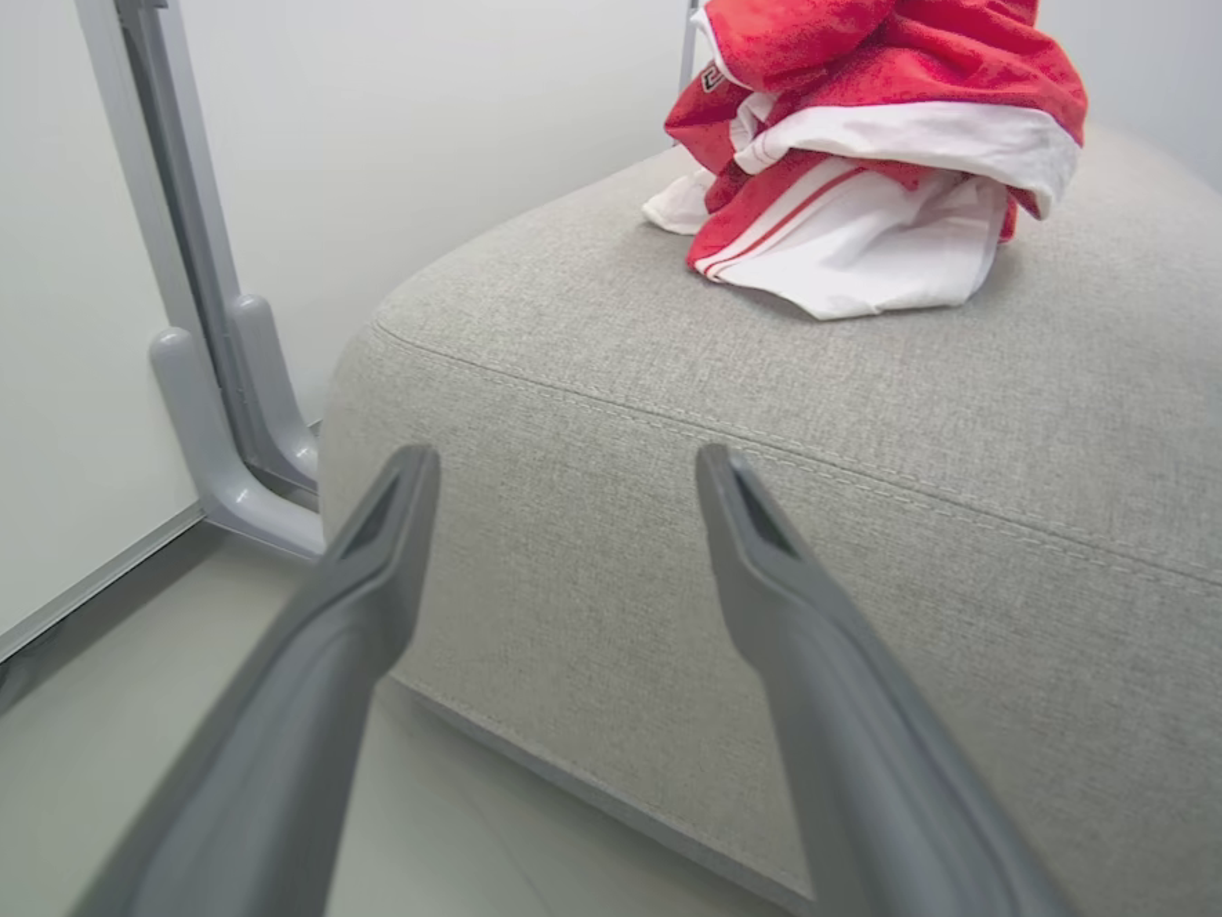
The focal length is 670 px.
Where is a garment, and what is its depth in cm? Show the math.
Pixel: (880, 111)
Endpoints: (667, 129), (1081, 129)
Apparent size = 1081 - 667 = 414 px
True size ≈ 18.8 cm
Distance = focal length · true size / apparent size = 670 · 18.8 / 414 = 30.4 cm
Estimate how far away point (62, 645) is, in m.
0.56
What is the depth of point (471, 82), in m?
0.80
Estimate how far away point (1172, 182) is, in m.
0.49
